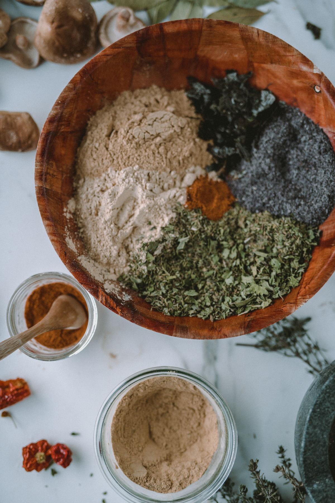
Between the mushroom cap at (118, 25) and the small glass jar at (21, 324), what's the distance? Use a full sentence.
The 3D distance between the mushroom cap at (118, 25) and the small glass jar at (21, 324) comes to 24.6 centimetres.
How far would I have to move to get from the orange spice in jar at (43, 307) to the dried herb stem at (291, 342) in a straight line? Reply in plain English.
Straight-line distance, the orange spice in jar at (43, 307) to the dried herb stem at (291, 342): 20.2 centimetres.
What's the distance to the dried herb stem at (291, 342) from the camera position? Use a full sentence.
Relative to the camera, the dried herb stem at (291, 342) sits at a depth of 32.5 centimetres.
